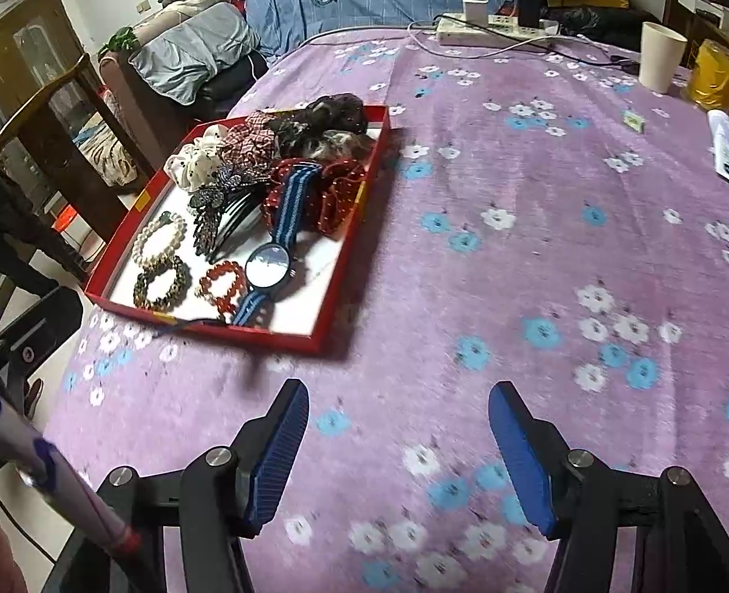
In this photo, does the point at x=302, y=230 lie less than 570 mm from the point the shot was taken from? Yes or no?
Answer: Yes
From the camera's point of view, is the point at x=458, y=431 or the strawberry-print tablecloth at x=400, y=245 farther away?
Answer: This image doesn't seem to have a strawberry-print tablecloth in it.
